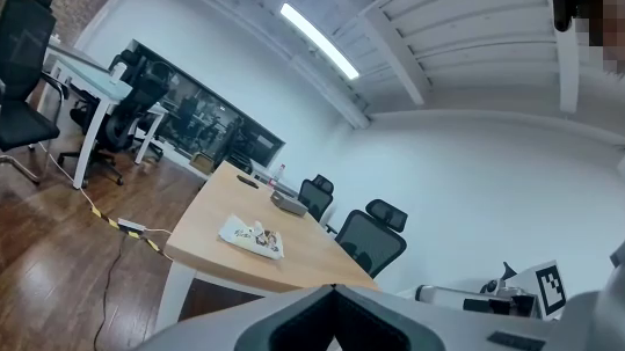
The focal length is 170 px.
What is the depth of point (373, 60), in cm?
214.6
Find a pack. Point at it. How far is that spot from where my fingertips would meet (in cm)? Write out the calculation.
Where the fingertips would meet: at (341, 281), depth ≈ 11.0 cm
Pack: at (252, 238), depth ≈ 40.3 cm
Ahead = object depth − fingertip depth = 40.3 − 11.0 = 29.3 cm
Right of the fingertips ≈ -19.7 cm
Down from the fingertips ≈ 3.7 cm
Total distance = √(ahead² + right² + down²) = √(29.3² + (-19.7)² + 3.7²) = 35.5 cm
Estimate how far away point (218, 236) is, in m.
0.365
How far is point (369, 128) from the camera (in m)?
2.898
